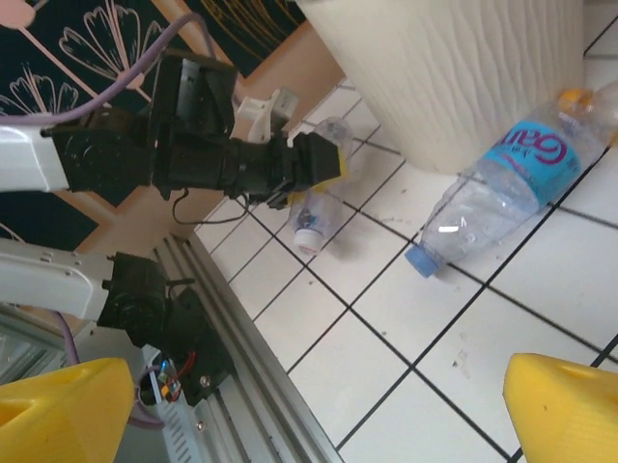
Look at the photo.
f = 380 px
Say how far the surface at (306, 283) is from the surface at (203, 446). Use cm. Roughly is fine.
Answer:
21 centimetres.
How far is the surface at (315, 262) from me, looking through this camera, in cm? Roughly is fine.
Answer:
49 centimetres.
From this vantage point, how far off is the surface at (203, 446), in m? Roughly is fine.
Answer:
0.41 metres.
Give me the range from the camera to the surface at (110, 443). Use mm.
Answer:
85 millimetres.
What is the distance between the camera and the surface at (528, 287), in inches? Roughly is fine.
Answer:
13 inches.
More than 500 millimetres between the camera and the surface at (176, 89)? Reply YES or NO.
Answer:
NO.
